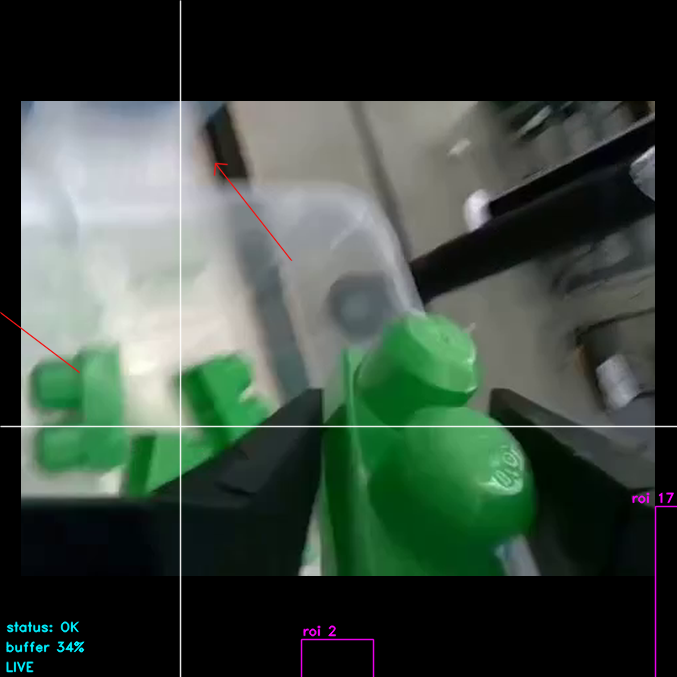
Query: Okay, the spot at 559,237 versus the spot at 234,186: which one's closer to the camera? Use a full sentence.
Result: Of the spot at 234,186 and the spot at 559,237, the one nearer the lens is the spot at 234,186.
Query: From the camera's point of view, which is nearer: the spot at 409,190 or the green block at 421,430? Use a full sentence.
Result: In this photo, of the spot at 409,190 and the green block at 421,430, the one closer to the camera is the green block at 421,430.
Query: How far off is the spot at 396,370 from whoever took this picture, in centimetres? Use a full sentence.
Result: By my estimate, the spot at 396,370 is 9.0 centimetres from the camera.
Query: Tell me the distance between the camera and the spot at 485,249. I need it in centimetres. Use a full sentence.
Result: Seen from the camera, the spot at 485,249 lies at a depth of 111.1 centimetres.
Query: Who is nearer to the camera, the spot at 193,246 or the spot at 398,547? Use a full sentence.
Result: Of the spot at 398,547 and the spot at 193,246, the one nearer the lens is the spot at 398,547.
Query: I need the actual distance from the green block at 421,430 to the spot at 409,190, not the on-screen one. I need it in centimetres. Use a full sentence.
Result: The Euclidean distance from the green block at 421,430 to the spot at 409,190 measures 204.1 centimetres.
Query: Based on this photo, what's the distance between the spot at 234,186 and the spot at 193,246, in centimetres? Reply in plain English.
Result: Straight-line distance, the spot at 234,186 to the spot at 193,246: 6.2 centimetres.
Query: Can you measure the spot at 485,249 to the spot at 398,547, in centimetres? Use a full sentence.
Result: The estimated distance from the spot at 398,547 to the spot at 485,249 is 113.5 centimetres.
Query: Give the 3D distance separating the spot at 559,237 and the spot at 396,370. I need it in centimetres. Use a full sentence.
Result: From the spot at 559,237 to the spot at 396,370 it is 106.8 centimetres.
